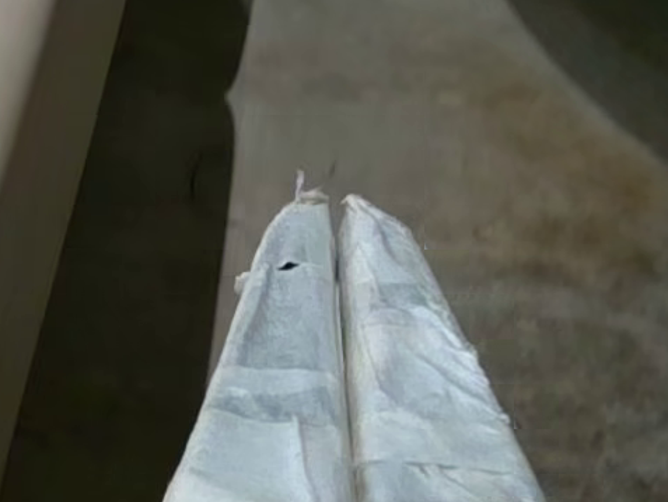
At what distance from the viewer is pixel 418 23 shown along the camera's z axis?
1117 mm

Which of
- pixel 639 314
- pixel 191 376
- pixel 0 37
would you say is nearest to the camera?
pixel 0 37

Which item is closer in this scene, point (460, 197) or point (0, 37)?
point (0, 37)

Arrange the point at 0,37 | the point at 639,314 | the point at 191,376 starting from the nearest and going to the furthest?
the point at 0,37
the point at 191,376
the point at 639,314

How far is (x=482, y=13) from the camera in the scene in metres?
1.149

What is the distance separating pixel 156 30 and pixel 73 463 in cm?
51.8

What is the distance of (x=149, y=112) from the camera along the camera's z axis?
37.76 inches

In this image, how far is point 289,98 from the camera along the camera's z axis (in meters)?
1.008

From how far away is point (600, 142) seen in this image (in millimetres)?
1063

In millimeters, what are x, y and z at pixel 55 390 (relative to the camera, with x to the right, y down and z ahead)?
(-244, 122, 768)

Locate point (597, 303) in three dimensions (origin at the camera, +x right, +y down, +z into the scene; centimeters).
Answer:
(25.9, 5.4, 93.6)

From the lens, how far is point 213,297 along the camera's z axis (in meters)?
0.851

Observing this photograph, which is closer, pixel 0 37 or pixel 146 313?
pixel 0 37

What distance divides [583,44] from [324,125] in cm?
37.0

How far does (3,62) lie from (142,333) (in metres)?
0.442

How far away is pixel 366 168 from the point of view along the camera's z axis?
0.975 m

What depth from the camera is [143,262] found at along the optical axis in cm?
85.8

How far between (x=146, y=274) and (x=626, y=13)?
0.723m

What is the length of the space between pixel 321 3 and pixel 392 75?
133 millimetres

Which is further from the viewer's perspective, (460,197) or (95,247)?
(460,197)

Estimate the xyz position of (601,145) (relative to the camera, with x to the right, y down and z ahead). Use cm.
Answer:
(29.7, -11.8, 106.1)

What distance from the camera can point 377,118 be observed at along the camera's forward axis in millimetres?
1017

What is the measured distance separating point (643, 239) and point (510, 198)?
0.477 feet
